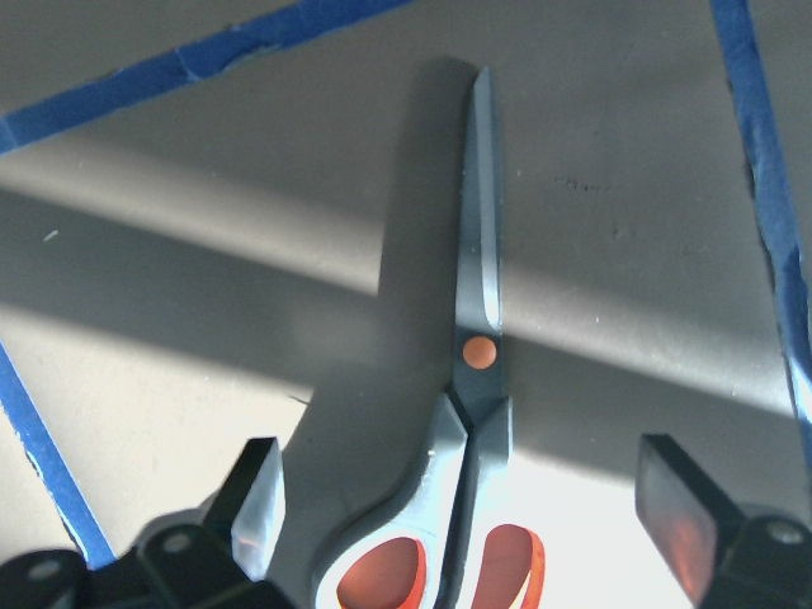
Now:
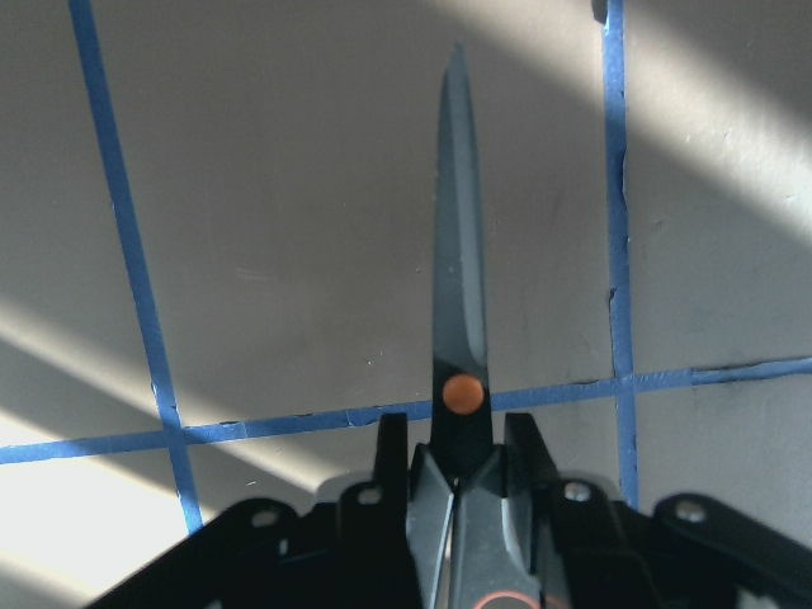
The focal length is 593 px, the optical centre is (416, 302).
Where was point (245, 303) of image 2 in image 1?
out of view
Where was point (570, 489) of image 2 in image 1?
on the gripper
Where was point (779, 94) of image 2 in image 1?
out of view
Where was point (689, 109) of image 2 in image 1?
out of view
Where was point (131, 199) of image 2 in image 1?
out of view
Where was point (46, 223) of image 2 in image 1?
out of view
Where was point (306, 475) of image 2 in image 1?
[144, 204]
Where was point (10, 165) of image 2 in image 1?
out of view
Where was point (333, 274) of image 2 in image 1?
out of view
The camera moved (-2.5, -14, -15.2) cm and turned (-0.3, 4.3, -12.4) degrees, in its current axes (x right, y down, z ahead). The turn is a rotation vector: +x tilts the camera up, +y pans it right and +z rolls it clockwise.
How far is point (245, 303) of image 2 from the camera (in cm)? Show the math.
In image 1: out of view, so can't triangulate
Depth ≈ 29.5 cm
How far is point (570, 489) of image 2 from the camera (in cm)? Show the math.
In image 1: it moves with the camera, so can't triangulate
Depth ≈ 11.3 cm
